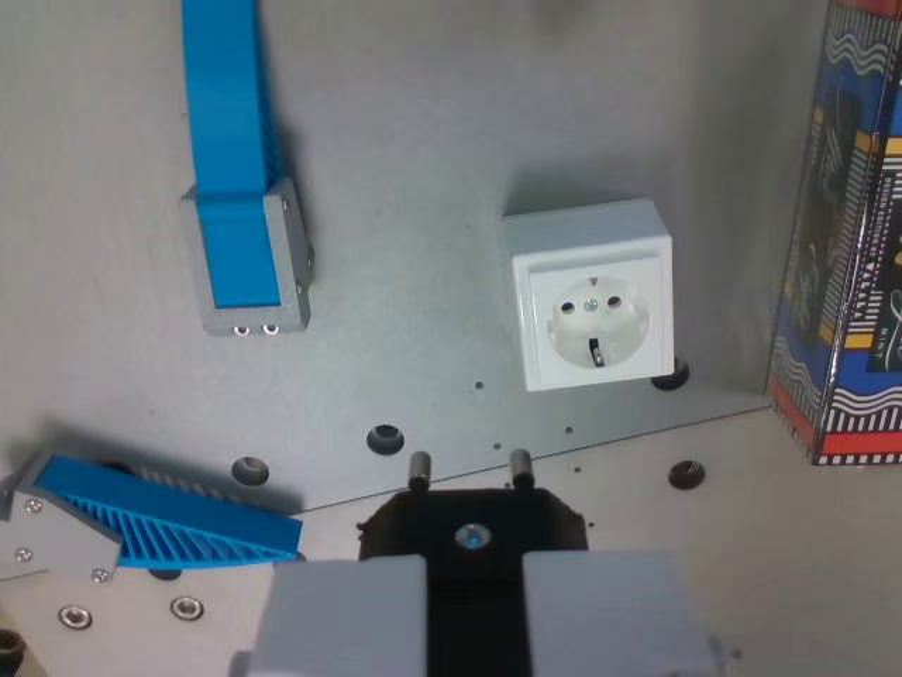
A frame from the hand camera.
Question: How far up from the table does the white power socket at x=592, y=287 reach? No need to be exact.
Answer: 5 cm

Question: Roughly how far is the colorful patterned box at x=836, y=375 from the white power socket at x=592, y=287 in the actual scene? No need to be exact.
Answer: 10 cm

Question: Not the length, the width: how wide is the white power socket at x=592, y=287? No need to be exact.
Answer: 6 cm

